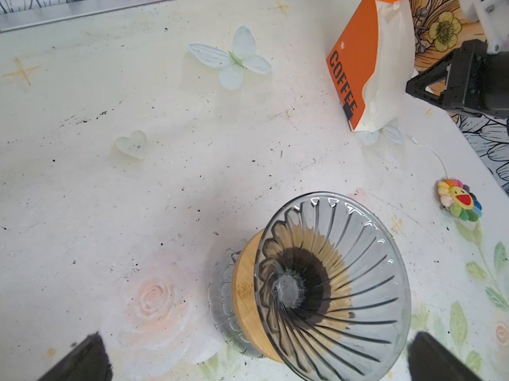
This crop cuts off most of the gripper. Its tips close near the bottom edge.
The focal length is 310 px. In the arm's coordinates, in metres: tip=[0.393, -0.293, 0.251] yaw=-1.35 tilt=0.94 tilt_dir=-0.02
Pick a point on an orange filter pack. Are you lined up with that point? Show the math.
Orange filter pack: pixel (370, 62)
Spot straight below the gripper: (179, 339)
Gap right in the image ≈ 0.203 m
Gap up in the image ≈ 0.304 m
Image right, in the arm's axes = (cos(yaw), sin(yaw)) = (cos(-1.35), sin(-1.35)) = (0.219, -0.976)
Image up, in the arm's axes = (-sin(yaw), cos(yaw)) = (0.976, 0.219)
Move = gap right × image right + gap up × image up = 0.203 × (0.219, -0.976) + 0.304 × (0.976, 0.219) = (0.341, -0.132) m
Target = tip + move = (0.393, -0.293) + (0.341, -0.132) = (0.734, -0.425) m
Length of the move = √(0.341² + (-0.132)²) = 0.366 m
Lined up (within 0.02 m)? 0.366 ≥ 0.02, so no
